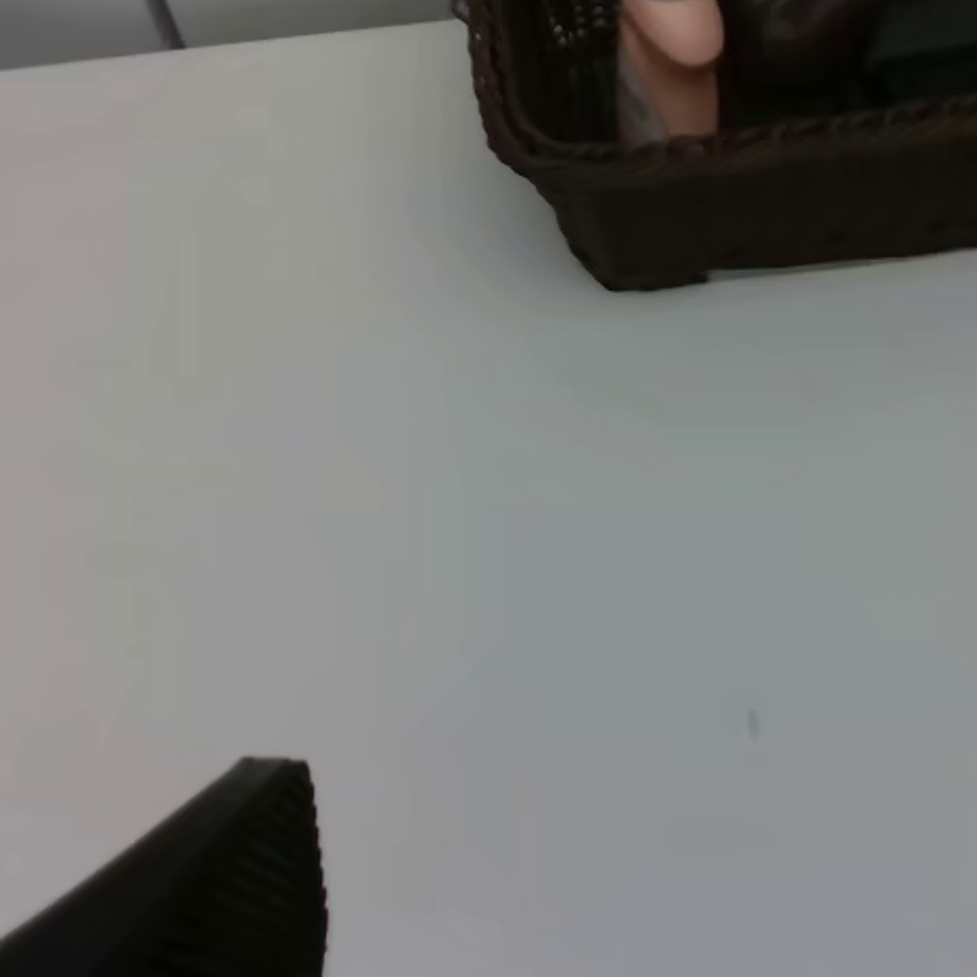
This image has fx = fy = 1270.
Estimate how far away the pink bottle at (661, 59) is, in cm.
51.8
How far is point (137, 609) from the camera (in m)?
0.49
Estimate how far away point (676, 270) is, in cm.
54.9
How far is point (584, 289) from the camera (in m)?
0.57
